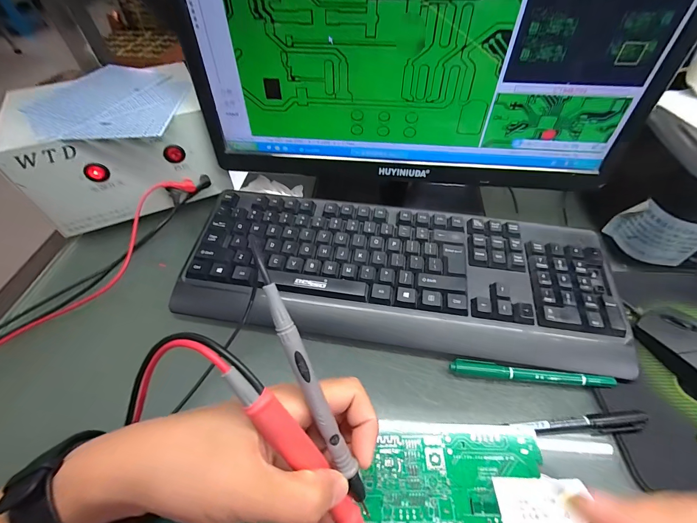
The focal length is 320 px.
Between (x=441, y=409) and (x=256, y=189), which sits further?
(x=256, y=189)

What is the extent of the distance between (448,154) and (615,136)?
158 millimetres

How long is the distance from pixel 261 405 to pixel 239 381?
0.050 feet

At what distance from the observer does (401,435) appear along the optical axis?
0.228 metres

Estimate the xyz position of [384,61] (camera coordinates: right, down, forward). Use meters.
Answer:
(0.033, -0.184, 0.294)

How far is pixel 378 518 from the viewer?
19.6 cm

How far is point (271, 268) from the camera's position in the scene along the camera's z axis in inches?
12.94

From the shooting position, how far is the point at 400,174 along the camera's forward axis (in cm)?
36.8

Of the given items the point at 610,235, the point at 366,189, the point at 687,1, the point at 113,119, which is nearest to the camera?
the point at 687,1

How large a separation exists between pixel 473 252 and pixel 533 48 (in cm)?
18.6

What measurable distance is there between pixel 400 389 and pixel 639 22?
35.9 centimetres

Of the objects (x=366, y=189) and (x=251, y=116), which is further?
(x=366, y=189)

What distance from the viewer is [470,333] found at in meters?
0.298

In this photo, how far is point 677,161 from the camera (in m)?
0.309

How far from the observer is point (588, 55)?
274 millimetres

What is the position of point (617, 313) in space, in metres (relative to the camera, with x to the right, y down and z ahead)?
(0.250, 0.048, 0.297)

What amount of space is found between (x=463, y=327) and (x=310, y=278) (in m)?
0.154

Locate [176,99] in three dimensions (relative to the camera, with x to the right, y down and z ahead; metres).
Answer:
(-0.197, -0.187, 0.367)

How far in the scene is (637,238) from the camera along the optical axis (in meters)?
0.350

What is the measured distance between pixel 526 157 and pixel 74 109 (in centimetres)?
48.7

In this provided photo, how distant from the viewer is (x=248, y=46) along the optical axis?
298mm

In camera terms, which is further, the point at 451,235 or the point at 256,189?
the point at 256,189

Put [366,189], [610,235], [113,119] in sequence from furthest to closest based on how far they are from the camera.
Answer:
[366,189], [610,235], [113,119]
